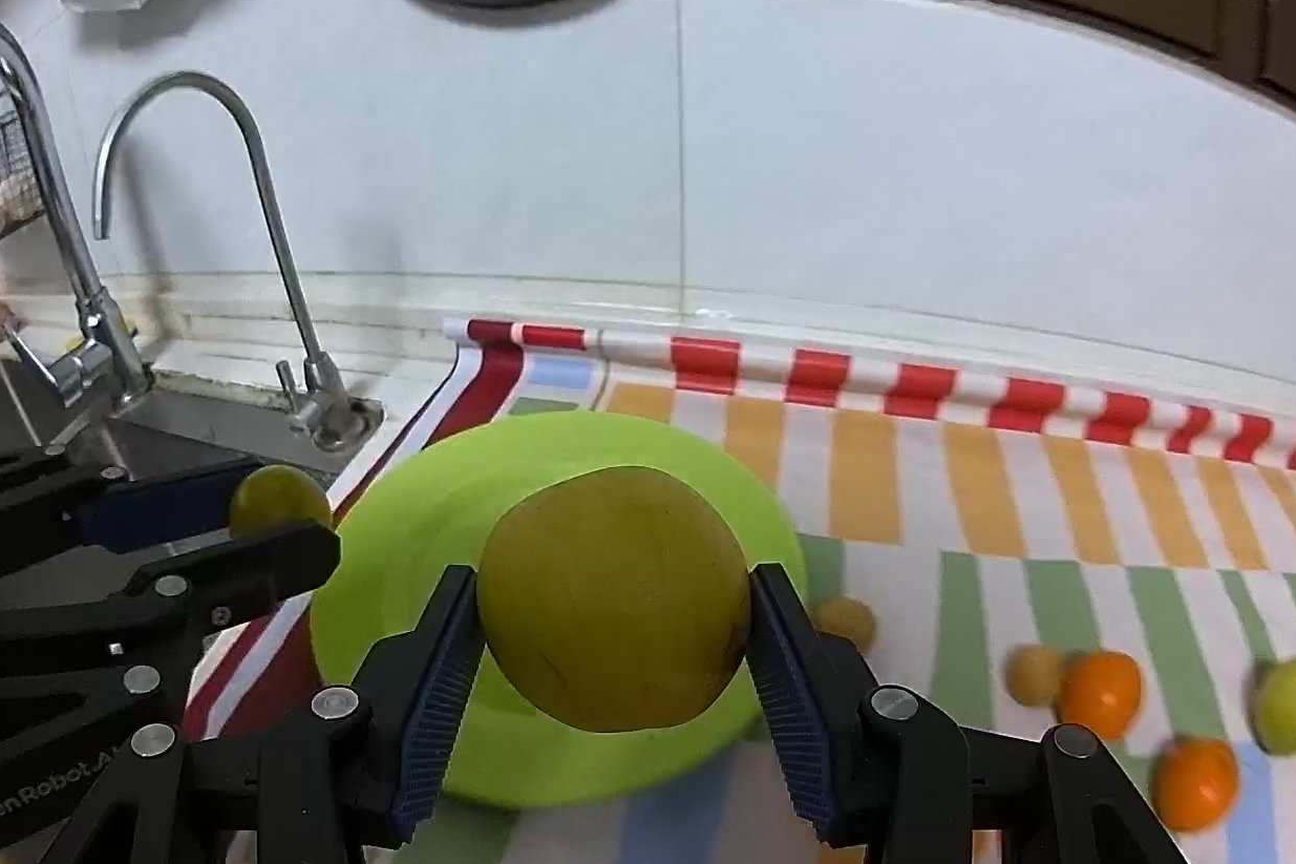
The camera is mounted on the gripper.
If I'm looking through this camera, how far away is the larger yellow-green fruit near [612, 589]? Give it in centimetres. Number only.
9.6
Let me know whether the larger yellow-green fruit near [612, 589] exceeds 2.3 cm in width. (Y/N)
Y
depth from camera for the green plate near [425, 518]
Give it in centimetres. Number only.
31.6
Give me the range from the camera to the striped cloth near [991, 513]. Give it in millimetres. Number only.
308
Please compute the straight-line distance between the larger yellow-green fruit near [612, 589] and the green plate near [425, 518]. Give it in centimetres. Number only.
24.2
